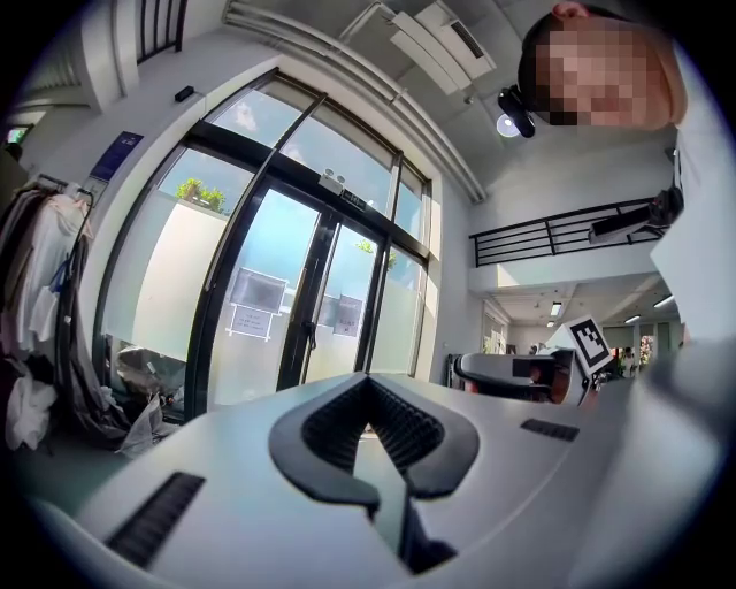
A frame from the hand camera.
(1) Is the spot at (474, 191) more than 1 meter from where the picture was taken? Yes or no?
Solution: yes
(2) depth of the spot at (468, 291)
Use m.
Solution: roughly 3.0 meters
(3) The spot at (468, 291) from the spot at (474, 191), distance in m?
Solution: roughly 2.1 meters
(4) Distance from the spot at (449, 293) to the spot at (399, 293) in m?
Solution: roughly 0.9 meters
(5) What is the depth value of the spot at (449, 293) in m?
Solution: roughly 2.6 meters
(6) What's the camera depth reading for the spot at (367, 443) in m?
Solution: roughly 1.5 meters
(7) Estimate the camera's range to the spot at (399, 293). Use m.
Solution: roughly 2.4 meters
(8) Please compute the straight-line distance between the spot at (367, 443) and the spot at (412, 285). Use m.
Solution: roughly 2.1 meters
